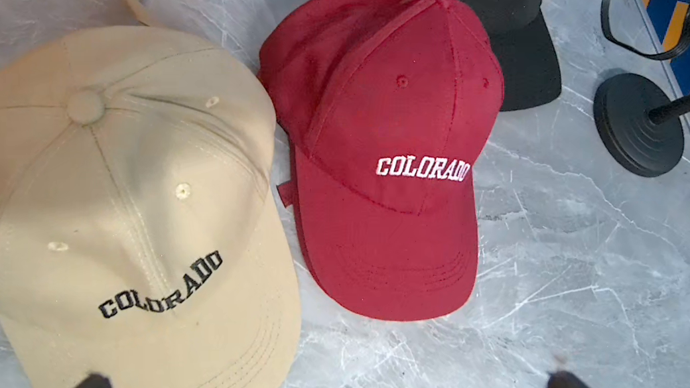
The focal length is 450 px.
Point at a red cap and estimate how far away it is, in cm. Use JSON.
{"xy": [379, 74], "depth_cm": 30.5}
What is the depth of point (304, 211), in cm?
35.1
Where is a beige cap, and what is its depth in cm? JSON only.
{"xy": [109, 229], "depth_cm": 21.2}
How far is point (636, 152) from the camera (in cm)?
48.4
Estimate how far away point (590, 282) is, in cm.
43.7
